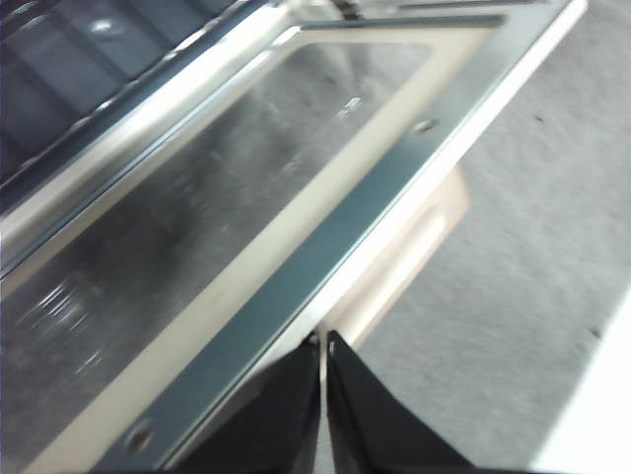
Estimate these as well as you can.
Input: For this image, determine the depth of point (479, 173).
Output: 12.9 in
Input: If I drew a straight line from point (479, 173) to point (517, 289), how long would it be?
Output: 3.4 in
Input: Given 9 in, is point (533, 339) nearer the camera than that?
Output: no
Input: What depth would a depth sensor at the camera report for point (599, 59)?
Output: 15.0 in
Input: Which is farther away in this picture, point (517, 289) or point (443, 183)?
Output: point (517, 289)
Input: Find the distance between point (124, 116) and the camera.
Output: 10.2 in
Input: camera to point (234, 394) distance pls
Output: 4.0 in
